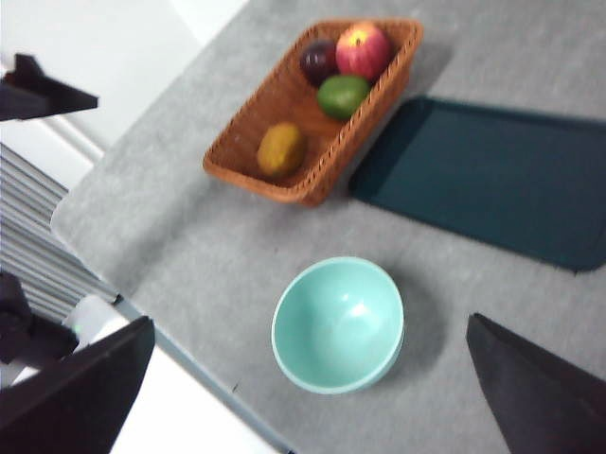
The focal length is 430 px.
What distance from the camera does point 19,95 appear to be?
343 mm

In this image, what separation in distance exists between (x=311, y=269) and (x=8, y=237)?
1.343 meters

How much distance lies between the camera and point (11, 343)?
482 mm

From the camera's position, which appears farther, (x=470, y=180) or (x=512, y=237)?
(x=470, y=180)

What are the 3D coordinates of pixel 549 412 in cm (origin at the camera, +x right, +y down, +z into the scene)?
(4.8, 3.8, 8.7)

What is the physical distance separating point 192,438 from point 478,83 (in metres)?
0.503

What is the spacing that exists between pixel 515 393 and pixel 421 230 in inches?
13.74

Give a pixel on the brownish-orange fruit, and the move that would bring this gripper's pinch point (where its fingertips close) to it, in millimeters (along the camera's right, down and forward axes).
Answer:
(281, 148), offset (-36, -124, 394)

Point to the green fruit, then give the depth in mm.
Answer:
(341, 95), 518 mm

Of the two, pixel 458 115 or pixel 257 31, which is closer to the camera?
pixel 458 115

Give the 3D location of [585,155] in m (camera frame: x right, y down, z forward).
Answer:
(0.258, -0.066, 0.403)

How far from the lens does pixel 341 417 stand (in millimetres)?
376

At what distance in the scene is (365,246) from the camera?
458mm

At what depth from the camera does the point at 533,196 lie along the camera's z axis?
403 millimetres

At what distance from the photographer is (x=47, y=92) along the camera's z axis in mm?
365

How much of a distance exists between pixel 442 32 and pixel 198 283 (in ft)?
1.537

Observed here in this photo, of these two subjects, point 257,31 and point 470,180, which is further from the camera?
point 257,31

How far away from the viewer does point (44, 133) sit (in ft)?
4.330

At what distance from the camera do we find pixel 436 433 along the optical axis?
33.8cm
